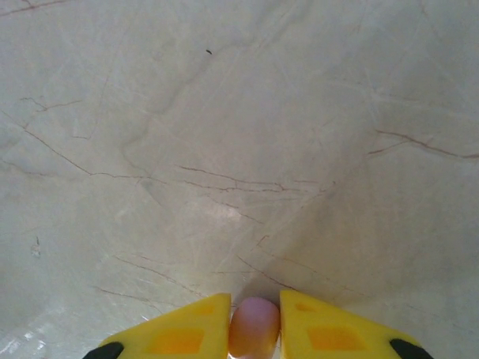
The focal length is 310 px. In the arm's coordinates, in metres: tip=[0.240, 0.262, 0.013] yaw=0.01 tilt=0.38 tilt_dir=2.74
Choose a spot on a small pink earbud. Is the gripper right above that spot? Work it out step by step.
Small pink earbud: at (254, 332)
Going straight down, the gripper lands at: (254, 308)
Offset right in the image ≈ 0.004 m
Offset up in the image ≈ 0.000 m
Image right, in the arm's axes = (cos(yaw), sin(yaw)) = (cos(0.01), sin(0.01)) = (1.000, 0.010)
Image up, in the arm's axes = (-sin(yaw), cos(yaw)) = (-0.010, 1.000)
Move = offset right × image right + offset up × image up = 0.004 × (1.000, 0.010) + 0.000 × (-0.010, 1.000) = (0.004, 0.000) m
Target = tip + move = (0.240, 0.262) + (0.004, 0.000) = (0.244, 0.262) m
Length of the move = √(0.004² + 0.000²) = 0.004 m
Lined up (within 0.02 m)? 0.004 < 0.02, so yes
